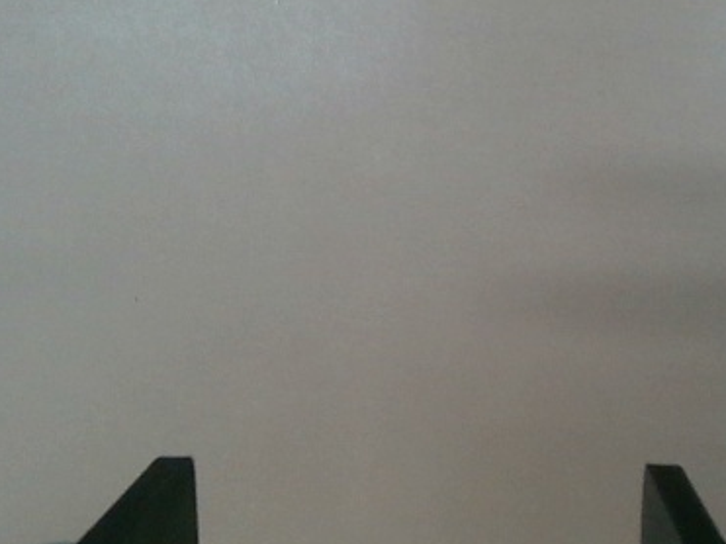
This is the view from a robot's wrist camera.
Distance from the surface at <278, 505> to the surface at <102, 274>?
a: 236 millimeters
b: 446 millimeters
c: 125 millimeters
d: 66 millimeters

a

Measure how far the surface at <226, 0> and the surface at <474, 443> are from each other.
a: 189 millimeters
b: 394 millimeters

b

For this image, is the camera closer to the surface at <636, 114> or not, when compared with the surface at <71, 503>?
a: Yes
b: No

a

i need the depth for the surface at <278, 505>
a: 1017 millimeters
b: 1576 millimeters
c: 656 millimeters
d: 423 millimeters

c

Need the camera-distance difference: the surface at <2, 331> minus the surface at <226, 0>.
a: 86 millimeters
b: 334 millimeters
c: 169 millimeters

a

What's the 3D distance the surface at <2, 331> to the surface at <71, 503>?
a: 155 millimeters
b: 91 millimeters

a

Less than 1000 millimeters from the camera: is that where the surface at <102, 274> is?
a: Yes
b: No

a

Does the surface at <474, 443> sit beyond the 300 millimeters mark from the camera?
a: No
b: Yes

b

